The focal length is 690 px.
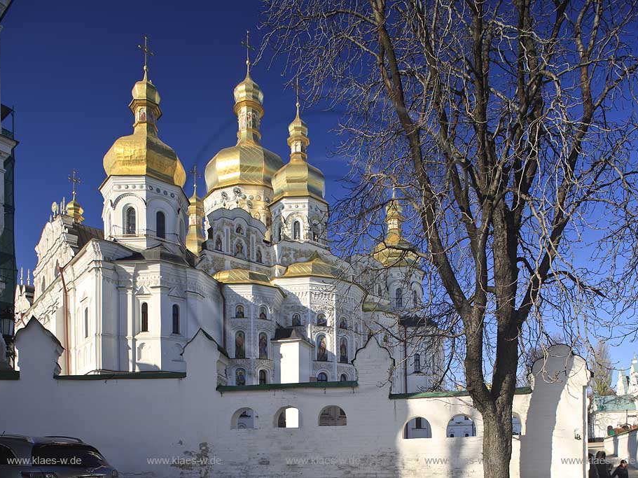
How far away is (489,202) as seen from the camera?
10.2 metres

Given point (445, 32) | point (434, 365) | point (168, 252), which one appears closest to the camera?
point (445, 32)

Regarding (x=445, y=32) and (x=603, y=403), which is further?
(x=603, y=403)

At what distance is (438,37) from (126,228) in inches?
1197

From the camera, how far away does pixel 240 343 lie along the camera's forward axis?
39.4m

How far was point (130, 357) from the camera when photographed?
33.7 m

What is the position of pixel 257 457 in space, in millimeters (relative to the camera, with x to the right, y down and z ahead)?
(-1260, 4466, 14200)

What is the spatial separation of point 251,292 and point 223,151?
59.1 feet

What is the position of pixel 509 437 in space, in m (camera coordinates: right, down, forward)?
(2.93, 3.05, 10.66)

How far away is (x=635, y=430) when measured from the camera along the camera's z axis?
20.9 meters

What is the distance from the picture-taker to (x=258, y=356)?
130 feet

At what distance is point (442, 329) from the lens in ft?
37.9

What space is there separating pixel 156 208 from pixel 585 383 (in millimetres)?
29107

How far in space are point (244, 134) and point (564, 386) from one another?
147ft

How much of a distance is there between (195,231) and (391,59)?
39429mm

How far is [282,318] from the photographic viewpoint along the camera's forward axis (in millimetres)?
42179

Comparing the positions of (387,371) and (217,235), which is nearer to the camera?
(387,371)

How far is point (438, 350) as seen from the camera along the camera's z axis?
11224 millimetres

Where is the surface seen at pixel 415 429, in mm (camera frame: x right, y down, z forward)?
(5129, 10111, 36796)

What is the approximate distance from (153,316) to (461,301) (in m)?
25.8

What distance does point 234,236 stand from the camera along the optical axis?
150ft

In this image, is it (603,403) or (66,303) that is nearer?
(66,303)

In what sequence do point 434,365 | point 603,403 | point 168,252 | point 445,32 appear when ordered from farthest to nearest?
point 603,403, point 168,252, point 434,365, point 445,32
